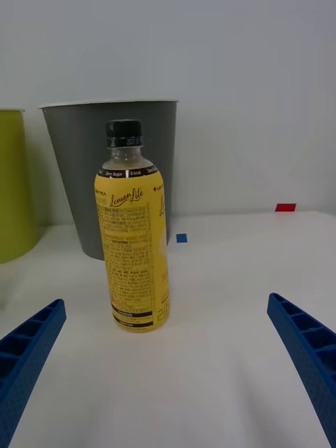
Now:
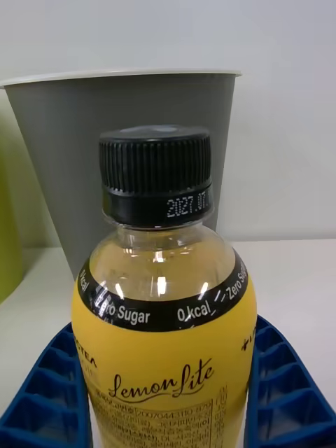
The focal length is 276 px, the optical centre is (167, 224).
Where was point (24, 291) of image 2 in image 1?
[39, 249]
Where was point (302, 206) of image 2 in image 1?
[239, 190]
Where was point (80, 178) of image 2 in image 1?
[85, 158]
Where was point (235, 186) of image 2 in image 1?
[189, 175]
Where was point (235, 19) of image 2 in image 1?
[180, 66]
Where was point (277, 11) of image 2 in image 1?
[206, 61]
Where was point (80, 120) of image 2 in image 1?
[87, 125]
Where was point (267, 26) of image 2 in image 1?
[201, 70]
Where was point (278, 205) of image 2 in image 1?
[221, 189]
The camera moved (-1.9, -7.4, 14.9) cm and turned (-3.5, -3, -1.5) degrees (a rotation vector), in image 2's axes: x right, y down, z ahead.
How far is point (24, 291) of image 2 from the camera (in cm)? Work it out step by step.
Same point in image 1: (39, 249)
Lens distortion: small
Corrected for the turn = (39, 249) rotated by (3.5, 3, 1.5) degrees = (56, 229)
Shift in y = 229 - 291 = -62 px
Pixels from centre = 229 - 224 = 5 px
Depth = (focal length · move down - pixels from centre · move ahead) / shift = (276 · (-7.4) - 5 · 14.9) / (-62) = (-2042.4 - 74.5) / (-62) = -2116.9 / (-62) = 34.1 cm
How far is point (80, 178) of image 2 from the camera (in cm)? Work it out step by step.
Same point in image 1: (85, 158)
Lens distortion: small
Corrected for the turn = (85, 158) rotated by (3.5, 3, 1.5) degrees = (101, 139)
Shift in y = 139 - 178 = -39 px
Pixels from centre = 139 - 224 = -85 px
Depth = (focal length · move down - pixels from centre · move ahead) / shift = (276 · (-7.4) - (-85) · 14.9) / (-39) = (-2042.4 - (-1266.5)) / (-39) = -775.9 / (-39) = 19.9 cm
